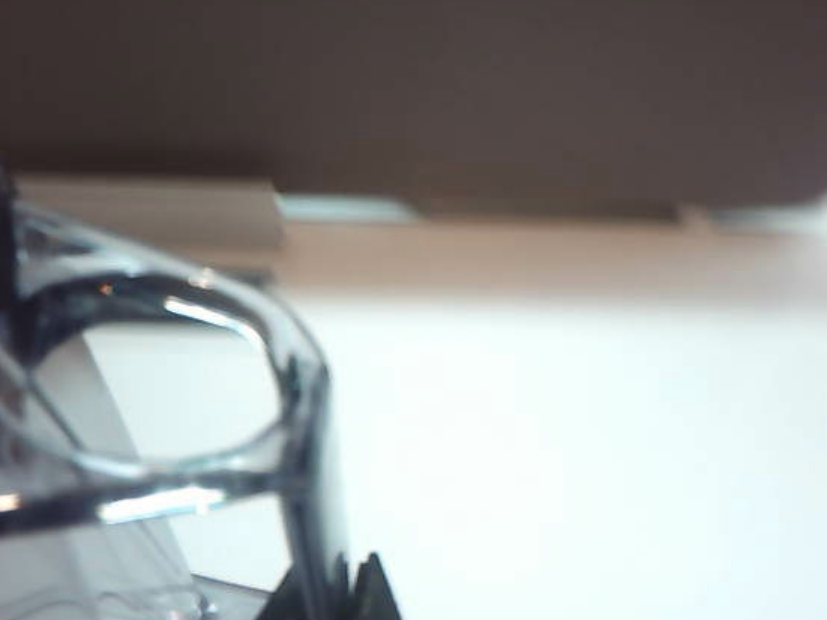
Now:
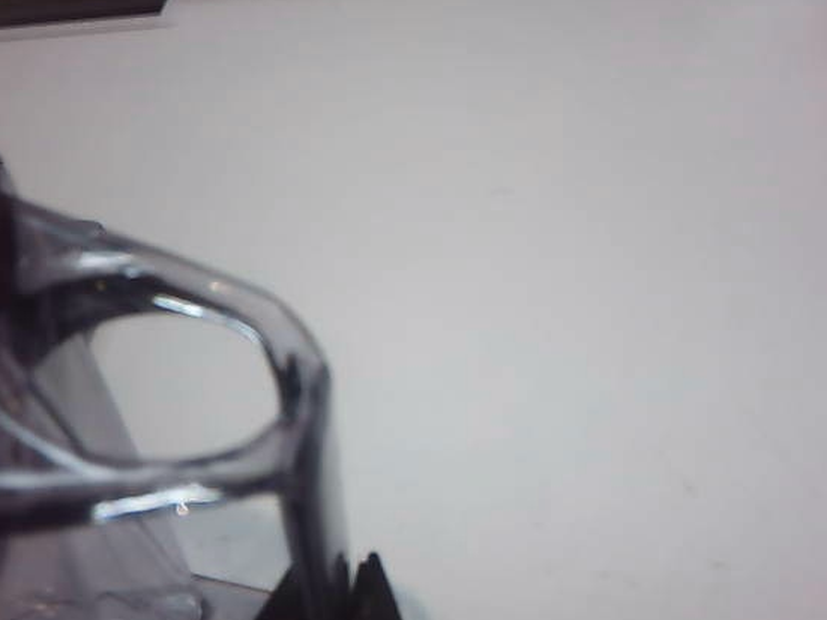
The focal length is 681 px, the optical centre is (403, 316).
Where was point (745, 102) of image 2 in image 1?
out of view
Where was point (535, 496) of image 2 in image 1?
out of view
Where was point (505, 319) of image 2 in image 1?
out of view
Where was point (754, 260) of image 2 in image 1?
out of view
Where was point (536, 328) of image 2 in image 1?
out of view
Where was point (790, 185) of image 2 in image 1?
out of view
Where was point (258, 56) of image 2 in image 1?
[365, 393]
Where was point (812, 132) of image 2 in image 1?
out of view
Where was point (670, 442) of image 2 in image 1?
out of view
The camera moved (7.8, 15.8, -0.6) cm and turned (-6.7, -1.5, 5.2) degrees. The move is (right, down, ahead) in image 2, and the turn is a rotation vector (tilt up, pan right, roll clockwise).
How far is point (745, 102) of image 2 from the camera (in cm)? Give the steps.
Match in image 1: out of view, so can't triangulate
Depth by eye ≈ 34.3 cm
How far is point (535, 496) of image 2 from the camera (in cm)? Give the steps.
Match in image 1: out of view, so can't triangulate
Depth by eye ≈ 21.4 cm
